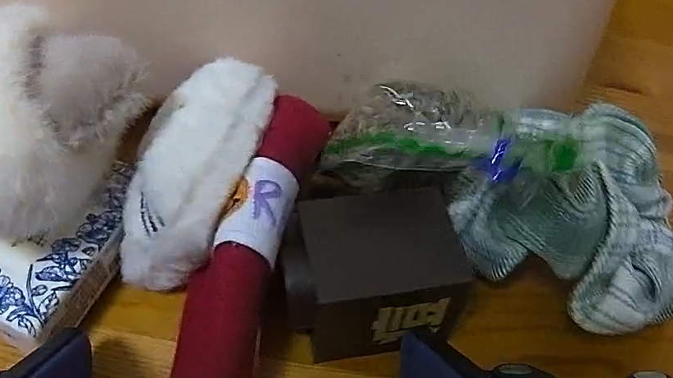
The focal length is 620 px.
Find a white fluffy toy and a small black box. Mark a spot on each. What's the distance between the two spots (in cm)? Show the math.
White fluffy toy: at (6, 129), depth ≈ 13.7 cm
Small black box: at (371, 266), depth ≈ 14.8 cm
Gap across the image ≈ 9.3 cm
Depth gap = 14.8 - 13.7 = 1.1 cm
Total distance = √(gap across the image² + depth gap²) = √(9.3² + 1.1²) = 9.4 cm
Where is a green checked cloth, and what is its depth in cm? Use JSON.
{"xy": [595, 222], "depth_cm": 14.3}
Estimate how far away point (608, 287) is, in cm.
14.5
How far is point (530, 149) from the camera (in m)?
0.144
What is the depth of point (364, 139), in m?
0.166
